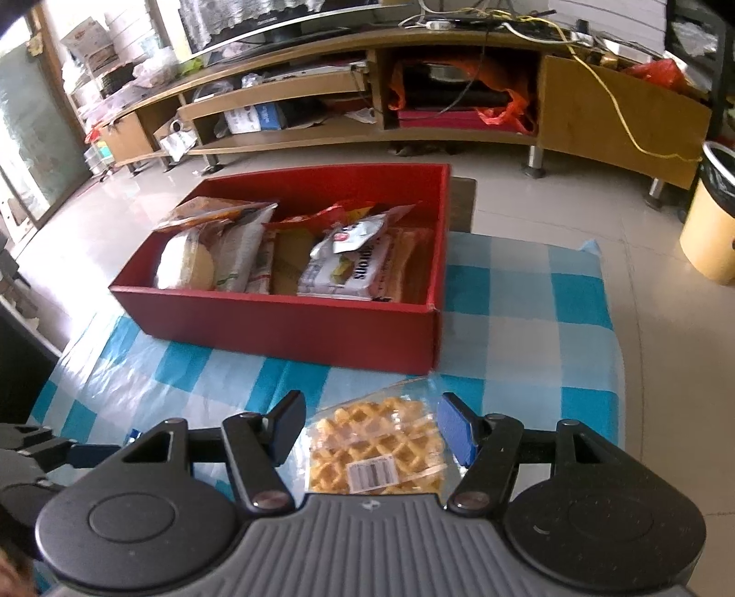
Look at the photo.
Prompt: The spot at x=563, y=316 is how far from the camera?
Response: 243 mm.

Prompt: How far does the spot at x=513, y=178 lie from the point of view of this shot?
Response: 801 mm.

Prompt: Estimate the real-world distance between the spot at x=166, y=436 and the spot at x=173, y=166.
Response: 1679 mm.

